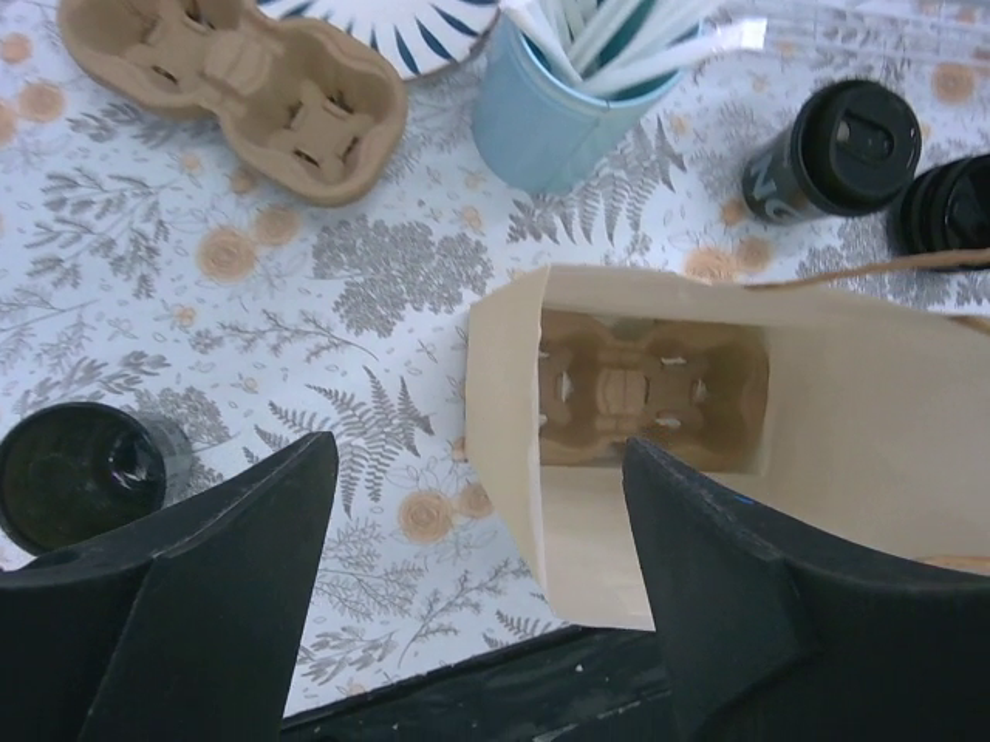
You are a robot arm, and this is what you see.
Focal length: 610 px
Prompt: To place a caption next to the black lid at (x=863, y=130) outside the gap between the black lid at (x=863, y=130) and the gripper, should it sit to the right or left of the black lid at (x=863, y=130)?
[A] left
[B] right
Response: [B] right

Prompt: Between saying the dark coffee cup at (x=843, y=161) is on the photo's right and saying it is on the photo's left, which is the mistake, the second or the first?
[A] the first
[B] the second
Response: [B] the second

